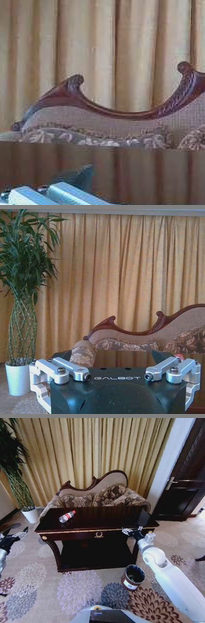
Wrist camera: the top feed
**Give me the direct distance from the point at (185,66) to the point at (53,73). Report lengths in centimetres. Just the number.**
103.8

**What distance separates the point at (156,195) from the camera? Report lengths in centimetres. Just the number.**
53.3

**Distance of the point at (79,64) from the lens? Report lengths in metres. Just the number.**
2.648

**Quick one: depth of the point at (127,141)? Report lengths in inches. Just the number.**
70.5

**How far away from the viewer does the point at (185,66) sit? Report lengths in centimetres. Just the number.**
192.7

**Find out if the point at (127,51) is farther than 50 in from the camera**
Yes.

